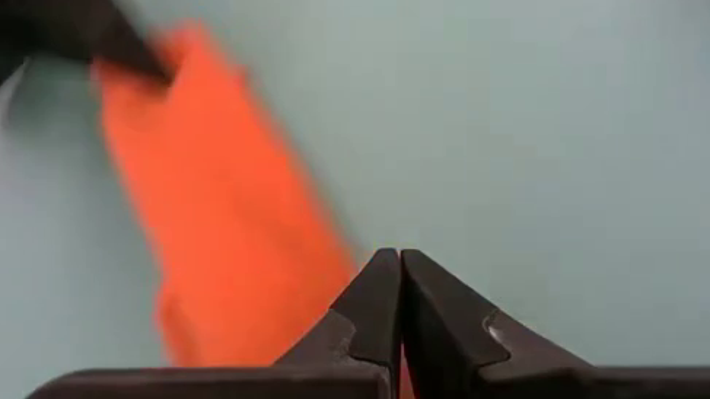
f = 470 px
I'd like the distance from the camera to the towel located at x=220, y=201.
About 22.2 centimeters.
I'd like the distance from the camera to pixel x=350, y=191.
About 20.6 centimeters.
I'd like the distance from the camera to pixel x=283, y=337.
About 18.6 centimeters.
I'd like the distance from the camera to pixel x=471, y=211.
About 18.7 centimeters.
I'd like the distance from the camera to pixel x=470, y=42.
About 23.5 centimeters.
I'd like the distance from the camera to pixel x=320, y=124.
About 22.9 centimeters.
